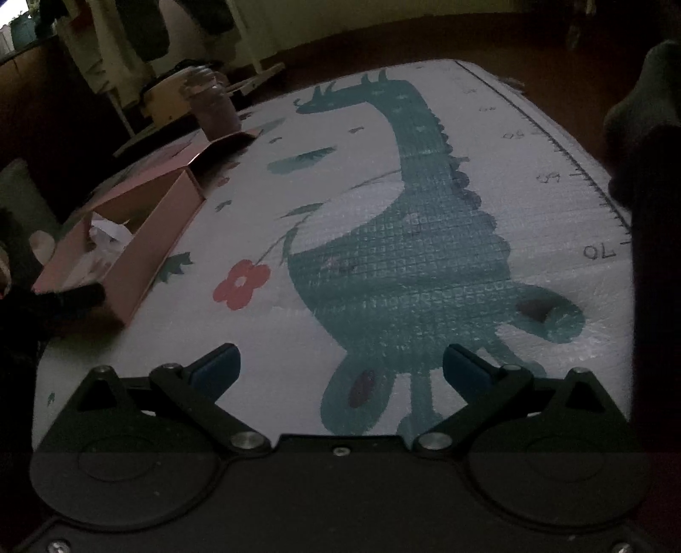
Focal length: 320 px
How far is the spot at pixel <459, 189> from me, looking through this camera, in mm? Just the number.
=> 281
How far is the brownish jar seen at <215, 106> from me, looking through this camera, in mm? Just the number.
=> 595
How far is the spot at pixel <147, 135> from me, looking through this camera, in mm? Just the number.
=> 1061
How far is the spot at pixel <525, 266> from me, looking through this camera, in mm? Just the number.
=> 202
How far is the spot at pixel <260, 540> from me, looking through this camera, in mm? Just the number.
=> 32
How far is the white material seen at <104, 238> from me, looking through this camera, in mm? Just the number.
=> 379
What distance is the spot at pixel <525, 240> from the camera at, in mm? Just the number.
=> 218
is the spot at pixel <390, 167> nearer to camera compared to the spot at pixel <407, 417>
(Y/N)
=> N
